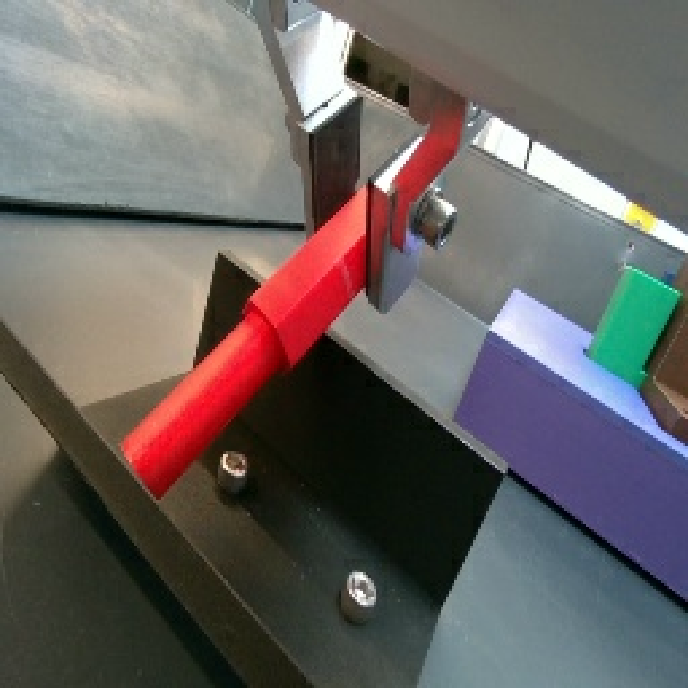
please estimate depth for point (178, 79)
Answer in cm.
36.6
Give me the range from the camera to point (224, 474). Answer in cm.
13.4
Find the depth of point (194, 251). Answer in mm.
303
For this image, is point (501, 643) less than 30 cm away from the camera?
yes
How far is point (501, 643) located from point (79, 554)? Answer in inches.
5.3
